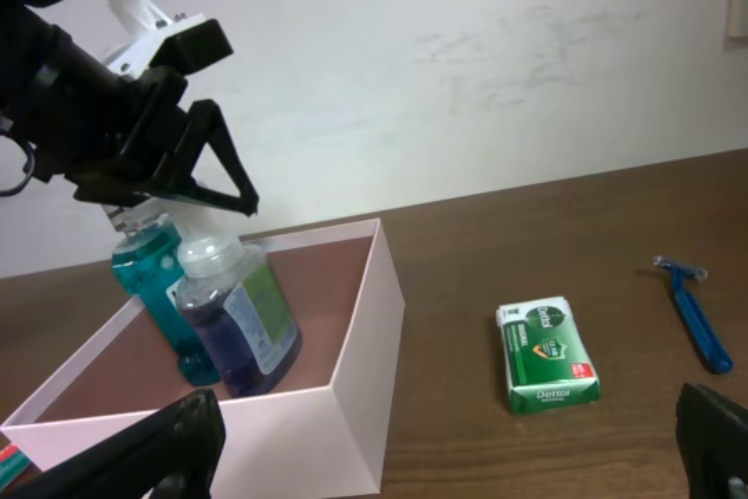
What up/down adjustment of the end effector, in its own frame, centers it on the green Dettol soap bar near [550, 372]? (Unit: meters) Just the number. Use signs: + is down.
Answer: 0.12
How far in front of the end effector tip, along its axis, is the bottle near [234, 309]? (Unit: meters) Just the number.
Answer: 0.20
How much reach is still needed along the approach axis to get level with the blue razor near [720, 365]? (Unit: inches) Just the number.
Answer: 6
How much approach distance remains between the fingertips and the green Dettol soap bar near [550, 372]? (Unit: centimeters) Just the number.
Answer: 16
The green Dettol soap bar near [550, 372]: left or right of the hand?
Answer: right
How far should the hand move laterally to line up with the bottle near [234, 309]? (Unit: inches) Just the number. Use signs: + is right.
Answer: -6
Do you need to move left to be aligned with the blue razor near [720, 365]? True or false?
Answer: False.
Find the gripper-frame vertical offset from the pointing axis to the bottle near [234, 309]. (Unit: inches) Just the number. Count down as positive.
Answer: 4
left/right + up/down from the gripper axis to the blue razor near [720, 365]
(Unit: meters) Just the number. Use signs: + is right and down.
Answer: [0.18, 0.12]
